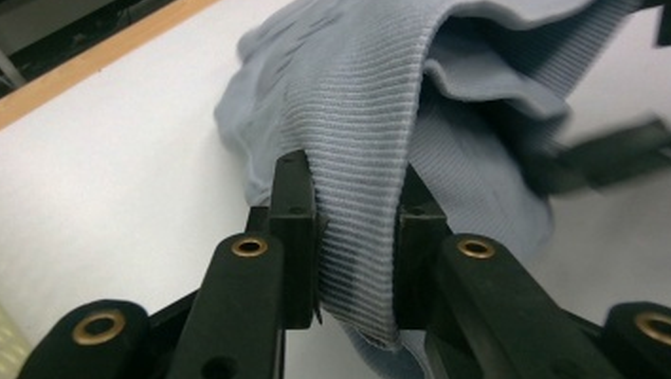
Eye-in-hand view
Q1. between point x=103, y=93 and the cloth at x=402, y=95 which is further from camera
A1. point x=103, y=93

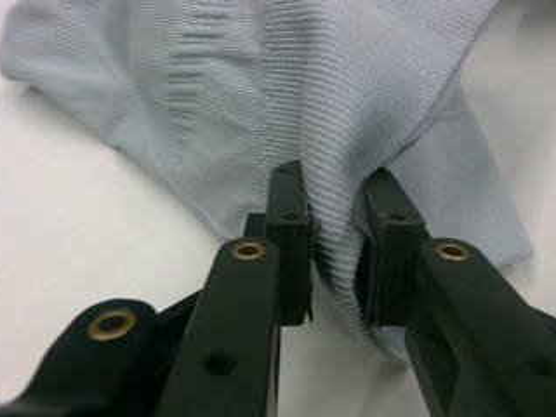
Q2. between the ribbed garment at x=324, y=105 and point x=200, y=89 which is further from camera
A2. point x=200, y=89

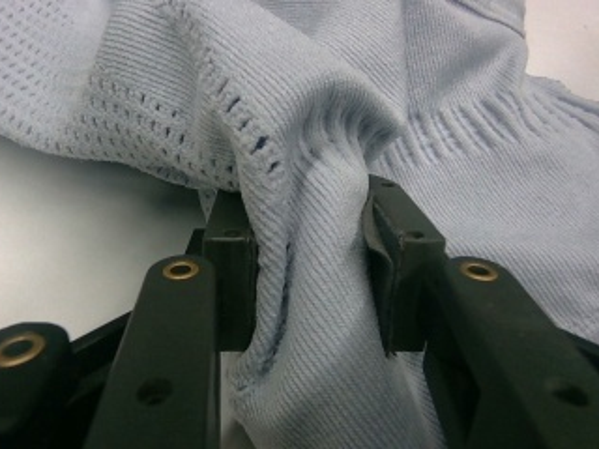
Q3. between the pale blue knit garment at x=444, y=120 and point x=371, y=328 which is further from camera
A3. pale blue knit garment at x=444, y=120

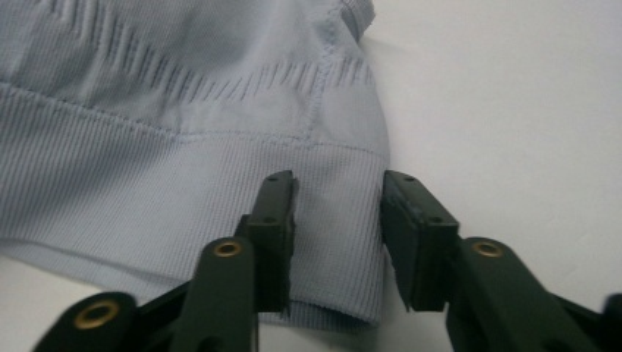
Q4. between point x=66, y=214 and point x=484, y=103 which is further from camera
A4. point x=484, y=103

